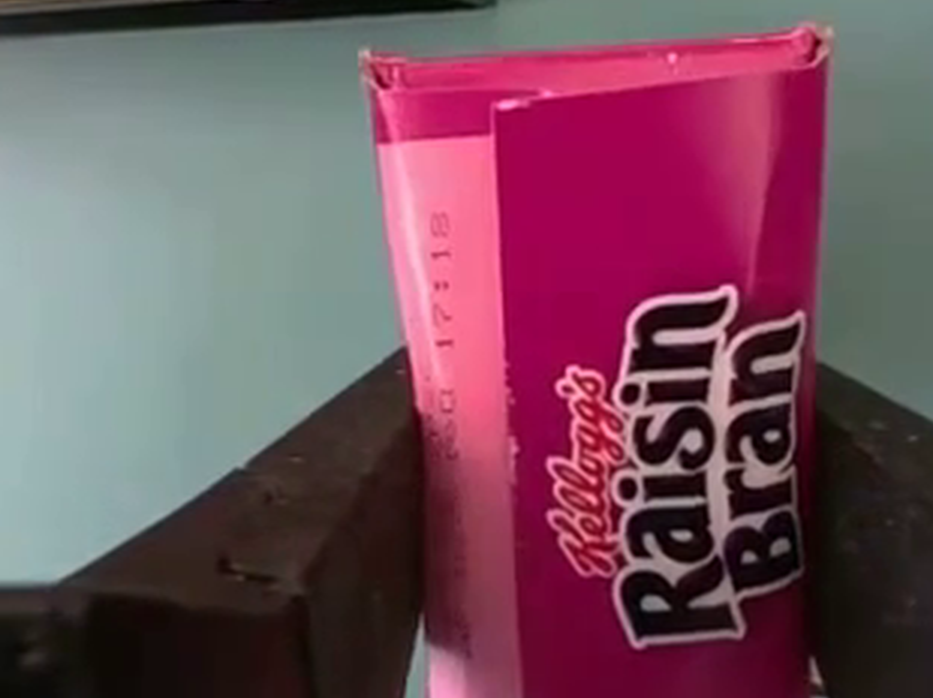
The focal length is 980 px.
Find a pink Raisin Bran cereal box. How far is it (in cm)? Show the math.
Position in the image: (600, 172)
Edges: (416, 388), (811, 388)
Span in pixels = 811 - 416 = 395 px
True span ~ 3.2 cm
Depth = focal length * true span / span in pixels = 980 * 3.2 / 395 = 7.9 cm
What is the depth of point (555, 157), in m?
0.07
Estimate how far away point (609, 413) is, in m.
0.08
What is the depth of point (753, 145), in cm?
7.4
